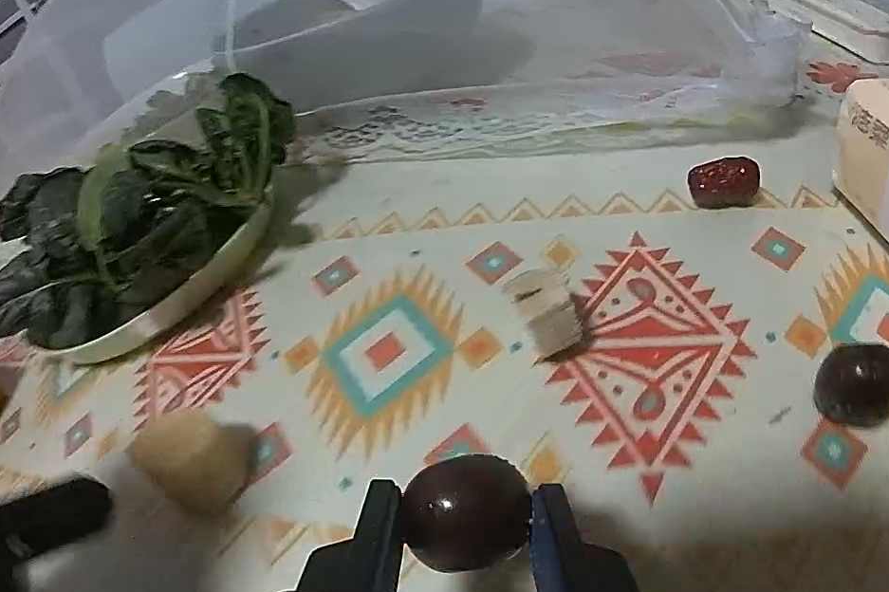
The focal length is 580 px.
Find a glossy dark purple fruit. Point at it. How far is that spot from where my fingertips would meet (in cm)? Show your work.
Where the fingertips would meet: pixel (463, 509), depth ≈ 12.9 cm
Glossy dark purple fruit: pixel (466, 513), depth ≈ 11.0 cm
Ahead = object depth - fingertip depth = 11.0 - 12.9 = -1.9 cm
Right of the fingertips ≈ 0.0 cm
Down from the fingertips ≈ -0.5 cm
Straight-line distance = √(ahead² + right² + down²) = √((-1.9)² + 0.0² + (-0.5)²) = 2.0 cm
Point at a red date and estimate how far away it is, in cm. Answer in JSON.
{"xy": [724, 180], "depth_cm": 20.7}
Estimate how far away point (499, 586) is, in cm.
14.5
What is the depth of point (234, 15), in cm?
39.5
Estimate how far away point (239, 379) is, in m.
0.221
